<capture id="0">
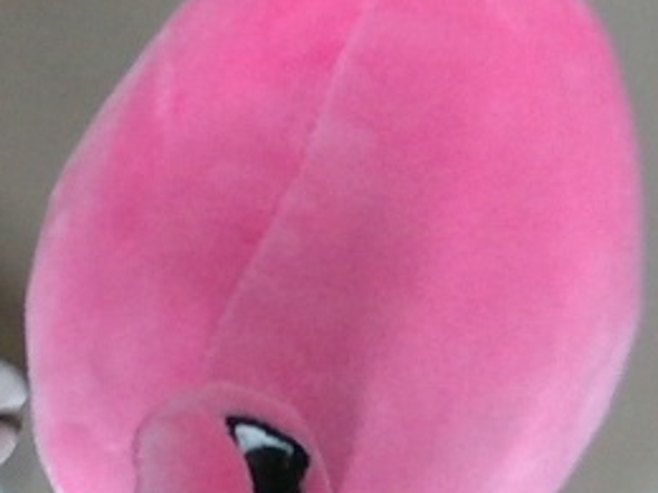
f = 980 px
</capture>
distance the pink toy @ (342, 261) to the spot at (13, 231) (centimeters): 43.9
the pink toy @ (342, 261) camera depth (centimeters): 17.6
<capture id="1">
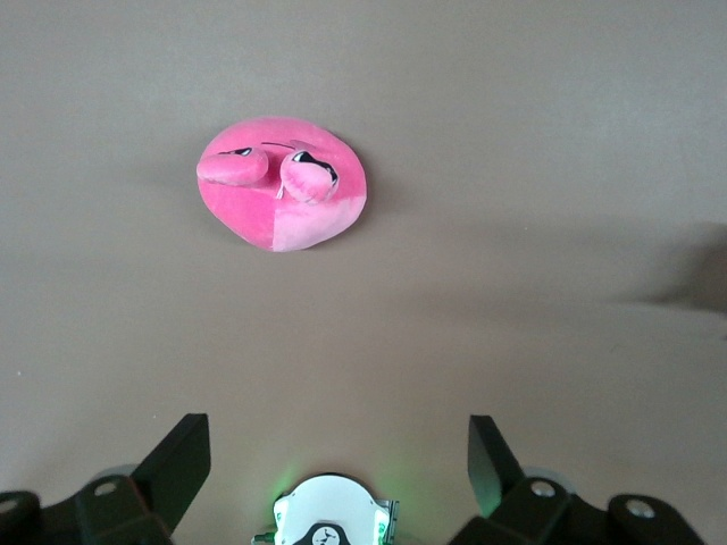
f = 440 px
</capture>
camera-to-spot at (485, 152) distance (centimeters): 54.2
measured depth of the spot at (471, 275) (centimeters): 58.6
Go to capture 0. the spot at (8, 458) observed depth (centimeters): 63.2
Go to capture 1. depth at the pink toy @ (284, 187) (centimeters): 42.2
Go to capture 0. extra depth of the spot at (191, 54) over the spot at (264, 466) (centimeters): 4.7
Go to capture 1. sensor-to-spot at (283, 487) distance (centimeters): 69.6
